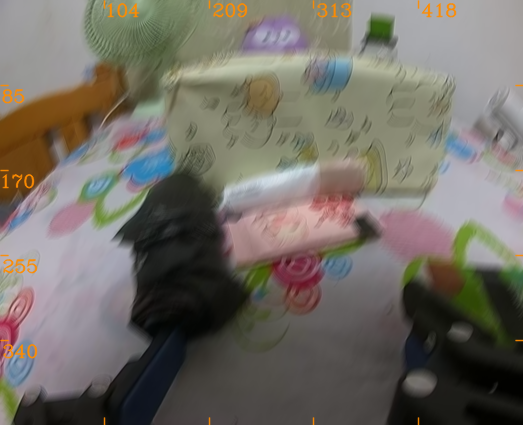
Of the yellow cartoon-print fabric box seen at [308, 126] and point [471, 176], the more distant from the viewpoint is point [471, 176].
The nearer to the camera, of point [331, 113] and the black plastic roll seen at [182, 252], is the black plastic roll seen at [182, 252].
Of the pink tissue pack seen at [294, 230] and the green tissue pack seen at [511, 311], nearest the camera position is the green tissue pack.
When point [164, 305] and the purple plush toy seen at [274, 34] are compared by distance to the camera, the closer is point [164, 305].
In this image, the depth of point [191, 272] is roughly 112 millimetres.
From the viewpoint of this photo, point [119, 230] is 180 millimetres away.
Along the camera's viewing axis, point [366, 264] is 144 millimetres out.
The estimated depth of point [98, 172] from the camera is 292 millimetres.
